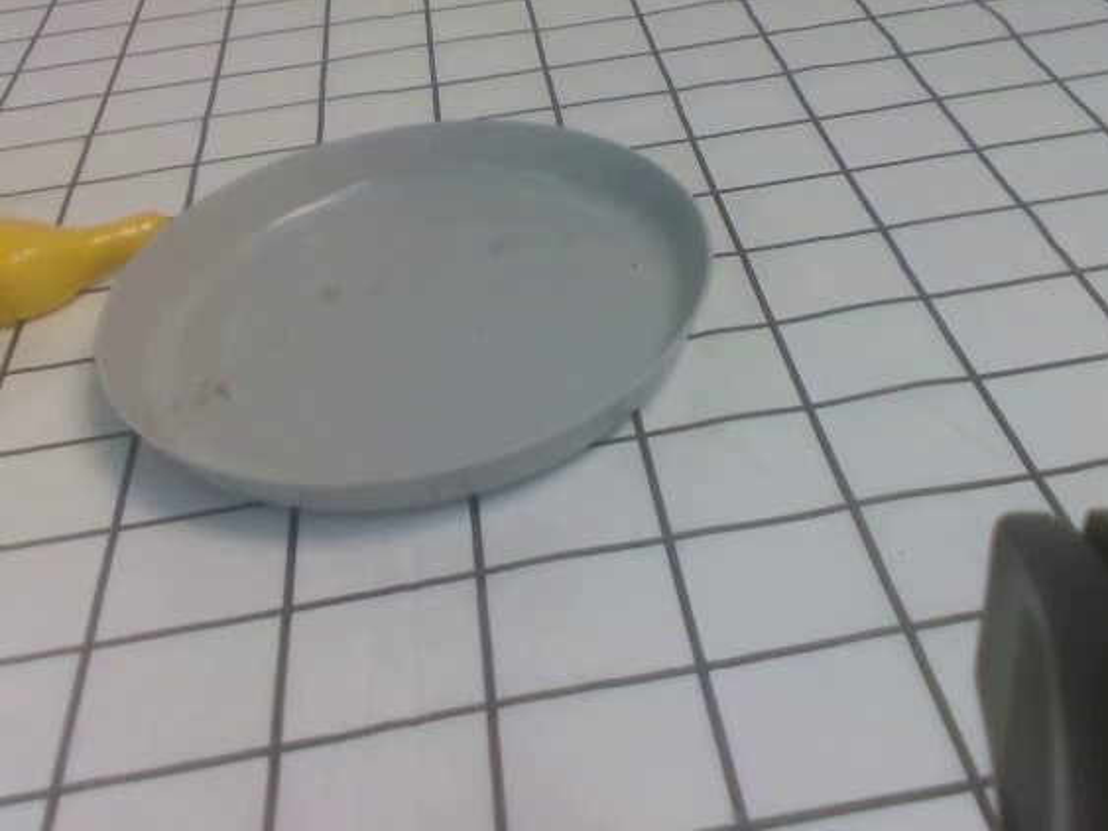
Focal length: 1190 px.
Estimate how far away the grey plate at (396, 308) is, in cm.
36.8
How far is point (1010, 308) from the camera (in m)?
0.39
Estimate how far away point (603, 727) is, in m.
0.28
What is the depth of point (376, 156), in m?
0.46
